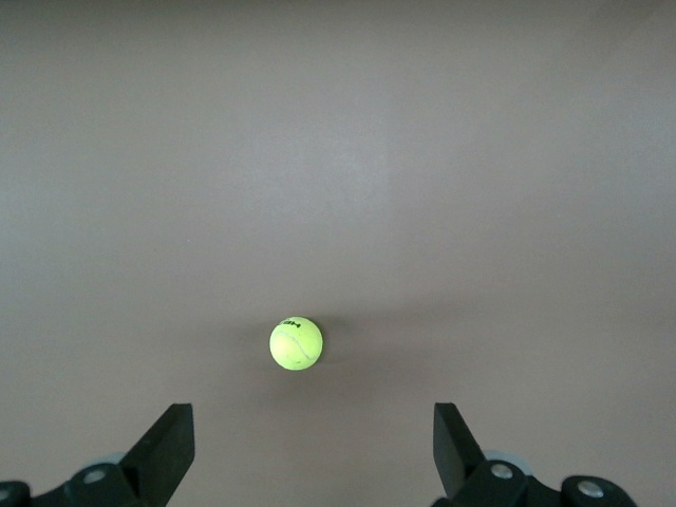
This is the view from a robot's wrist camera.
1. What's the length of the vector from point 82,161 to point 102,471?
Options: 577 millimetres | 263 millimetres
577 millimetres
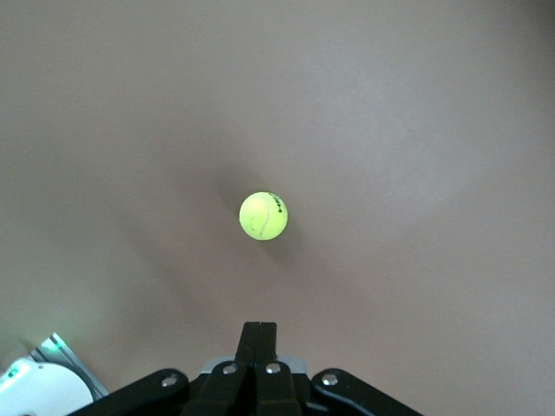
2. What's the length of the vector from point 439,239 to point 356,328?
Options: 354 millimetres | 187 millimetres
187 millimetres
